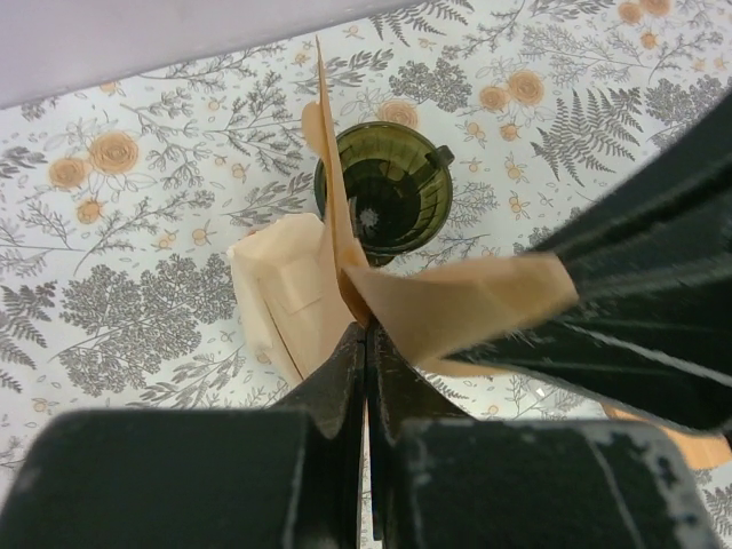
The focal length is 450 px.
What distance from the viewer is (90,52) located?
368 millimetres

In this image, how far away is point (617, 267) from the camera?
3.78 inches

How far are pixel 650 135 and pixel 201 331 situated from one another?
0.505 meters

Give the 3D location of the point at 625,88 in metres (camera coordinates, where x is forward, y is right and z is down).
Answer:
(0.493, 0.280, -0.208)

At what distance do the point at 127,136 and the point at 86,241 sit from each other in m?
0.100

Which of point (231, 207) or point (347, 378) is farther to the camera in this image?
point (231, 207)

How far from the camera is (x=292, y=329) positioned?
38.8 cm

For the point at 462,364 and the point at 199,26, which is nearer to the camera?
the point at 462,364

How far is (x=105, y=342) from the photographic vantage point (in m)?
0.364

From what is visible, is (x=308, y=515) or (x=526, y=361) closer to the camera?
(x=308, y=515)

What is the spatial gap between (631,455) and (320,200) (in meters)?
0.318

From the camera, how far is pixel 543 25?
1.605 feet

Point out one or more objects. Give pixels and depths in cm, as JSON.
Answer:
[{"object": "brown paper coffee filter", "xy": [458, 305], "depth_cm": 11.8}, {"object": "dripper", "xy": [383, 189], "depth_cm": 39.8}]

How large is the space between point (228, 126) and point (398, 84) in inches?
6.77

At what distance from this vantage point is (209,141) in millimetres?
407

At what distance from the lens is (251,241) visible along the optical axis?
275 mm

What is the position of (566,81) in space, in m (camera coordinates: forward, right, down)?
(0.482, 0.210, -0.210)

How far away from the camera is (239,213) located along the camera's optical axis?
0.400 meters
